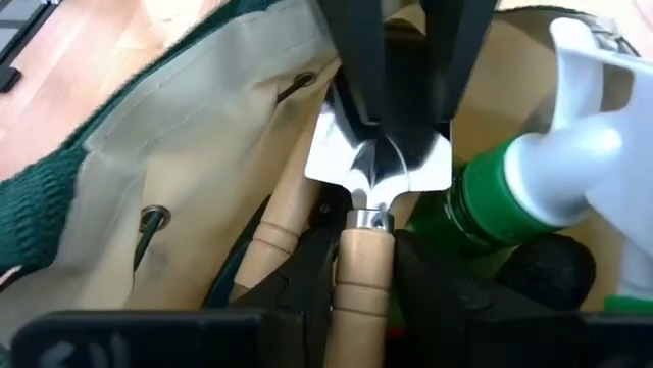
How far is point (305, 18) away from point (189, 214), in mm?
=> 80 millimetres
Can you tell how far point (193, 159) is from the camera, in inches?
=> 4.3 inches
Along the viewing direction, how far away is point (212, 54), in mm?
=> 101 millimetres
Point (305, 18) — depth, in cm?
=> 11.9 centimetres
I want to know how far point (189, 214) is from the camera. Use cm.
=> 11.1 centimetres
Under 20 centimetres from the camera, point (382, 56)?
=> Yep
